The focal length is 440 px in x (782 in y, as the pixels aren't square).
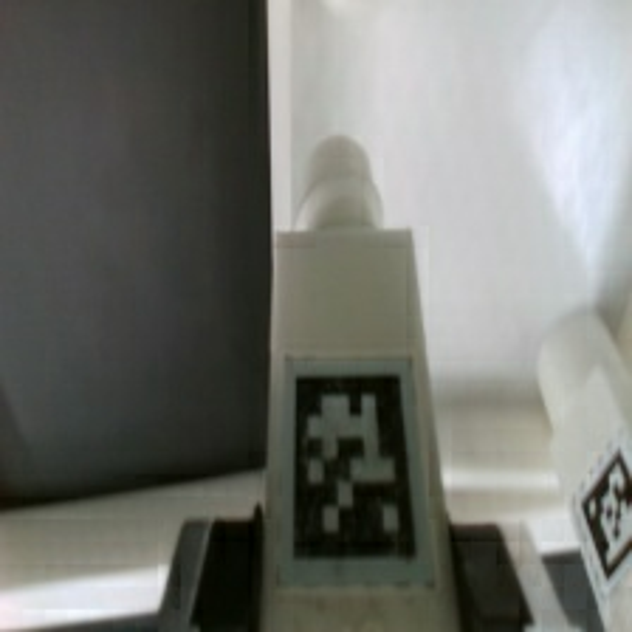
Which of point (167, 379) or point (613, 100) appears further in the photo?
point (167, 379)

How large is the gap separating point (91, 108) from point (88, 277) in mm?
45

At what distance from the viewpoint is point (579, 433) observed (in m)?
0.194

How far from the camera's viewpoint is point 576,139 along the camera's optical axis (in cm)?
17.7

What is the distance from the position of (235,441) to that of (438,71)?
142 millimetres

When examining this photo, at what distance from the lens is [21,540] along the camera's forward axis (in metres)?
0.234

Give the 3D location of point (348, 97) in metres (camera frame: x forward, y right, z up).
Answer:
(0.169, 0.011, 0.046)

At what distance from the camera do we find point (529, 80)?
0.169 metres

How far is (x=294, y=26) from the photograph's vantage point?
0.160m

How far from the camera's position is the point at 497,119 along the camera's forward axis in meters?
0.174

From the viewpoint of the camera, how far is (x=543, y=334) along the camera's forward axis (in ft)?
0.695

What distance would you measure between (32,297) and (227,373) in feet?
0.286

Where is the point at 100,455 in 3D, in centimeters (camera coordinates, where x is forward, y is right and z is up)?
(23.4, -11.5, -4.3)

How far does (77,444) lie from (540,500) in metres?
0.232

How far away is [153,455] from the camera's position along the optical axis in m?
0.235

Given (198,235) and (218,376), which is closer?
(198,235)

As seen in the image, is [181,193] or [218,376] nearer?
[181,193]

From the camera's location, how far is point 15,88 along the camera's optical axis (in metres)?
0.168

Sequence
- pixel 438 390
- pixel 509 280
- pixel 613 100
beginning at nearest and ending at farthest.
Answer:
pixel 613 100, pixel 509 280, pixel 438 390

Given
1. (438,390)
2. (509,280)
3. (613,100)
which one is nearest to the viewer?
(613,100)

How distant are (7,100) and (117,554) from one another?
12.9cm

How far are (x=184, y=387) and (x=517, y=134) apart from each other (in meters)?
0.162

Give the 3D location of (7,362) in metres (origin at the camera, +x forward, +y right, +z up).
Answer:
(0.212, -0.149, -0.014)
